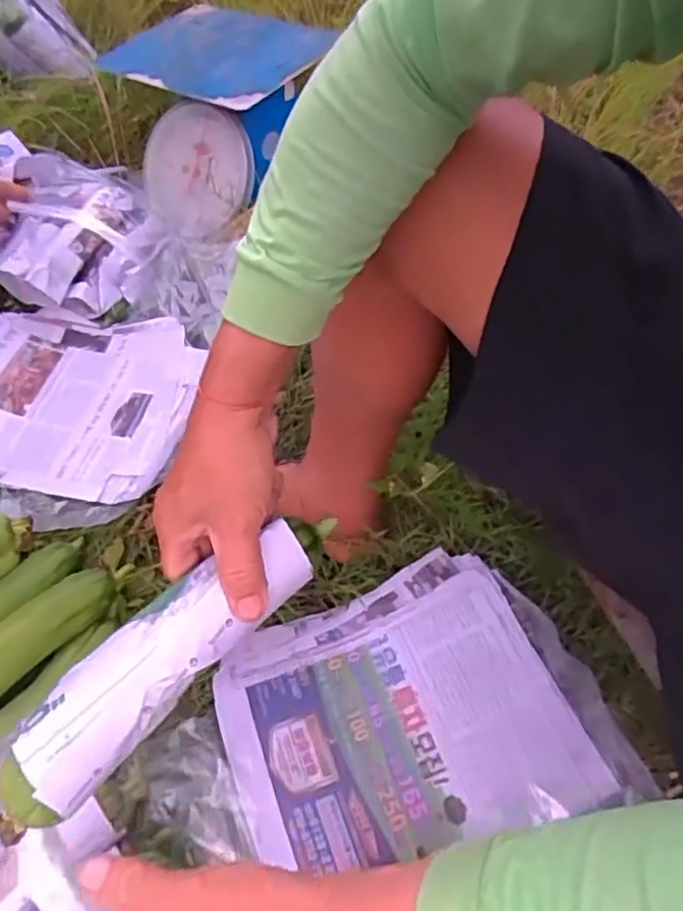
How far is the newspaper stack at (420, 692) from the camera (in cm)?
61.0
